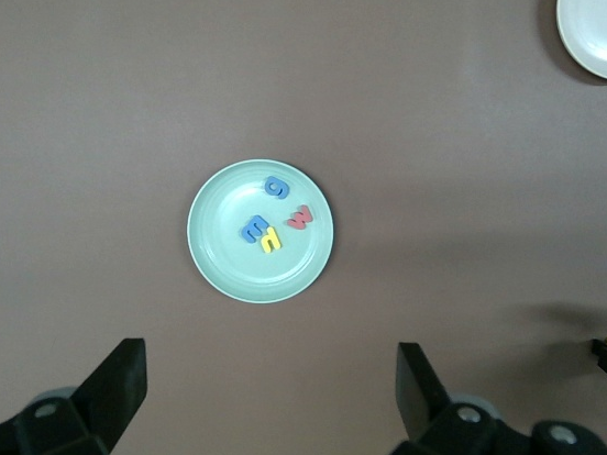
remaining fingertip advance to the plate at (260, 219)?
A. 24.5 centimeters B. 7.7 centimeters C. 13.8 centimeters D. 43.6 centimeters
D
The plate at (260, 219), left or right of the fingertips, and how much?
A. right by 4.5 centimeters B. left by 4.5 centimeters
B
